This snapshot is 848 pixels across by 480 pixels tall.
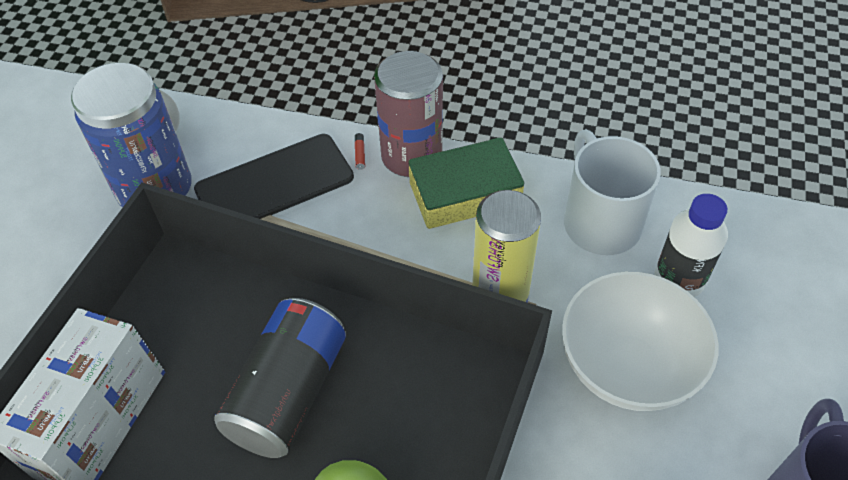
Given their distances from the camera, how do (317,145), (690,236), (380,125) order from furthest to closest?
(317,145)
(380,125)
(690,236)

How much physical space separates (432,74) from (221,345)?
321mm

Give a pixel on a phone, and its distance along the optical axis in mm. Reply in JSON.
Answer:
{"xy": [279, 178], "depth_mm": 872}

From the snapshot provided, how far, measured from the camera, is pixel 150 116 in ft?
2.517

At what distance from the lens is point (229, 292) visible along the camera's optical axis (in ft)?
2.614

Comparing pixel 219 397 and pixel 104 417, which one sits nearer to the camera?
pixel 104 417

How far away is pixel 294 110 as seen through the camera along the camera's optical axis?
1.837 metres

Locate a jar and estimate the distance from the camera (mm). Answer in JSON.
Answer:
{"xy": [129, 130], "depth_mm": 758}

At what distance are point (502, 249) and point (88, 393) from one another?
0.344 meters

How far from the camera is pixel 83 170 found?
89.4cm

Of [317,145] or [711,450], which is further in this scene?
[317,145]

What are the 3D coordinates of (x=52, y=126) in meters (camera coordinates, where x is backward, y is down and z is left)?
(-0.934, -0.127, 0.416)

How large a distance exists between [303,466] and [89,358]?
0.193 m

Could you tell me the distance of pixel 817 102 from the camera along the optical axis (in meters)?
1.823

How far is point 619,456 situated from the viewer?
2.290 ft

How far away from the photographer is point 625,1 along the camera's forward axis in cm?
203.5

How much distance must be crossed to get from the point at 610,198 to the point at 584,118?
1.095 m

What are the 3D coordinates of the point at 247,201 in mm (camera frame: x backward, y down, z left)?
(-855, -39, 181)

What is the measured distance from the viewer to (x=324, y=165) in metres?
0.882
